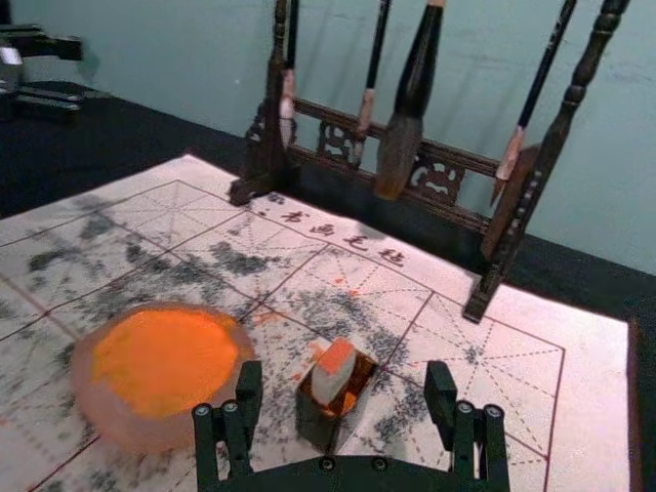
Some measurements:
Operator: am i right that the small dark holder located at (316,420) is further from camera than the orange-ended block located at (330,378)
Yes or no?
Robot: yes
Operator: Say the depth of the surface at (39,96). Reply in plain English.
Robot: Roughly 28.0 centimetres.
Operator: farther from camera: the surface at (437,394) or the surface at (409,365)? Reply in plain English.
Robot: The surface at (409,365) sits farther back.
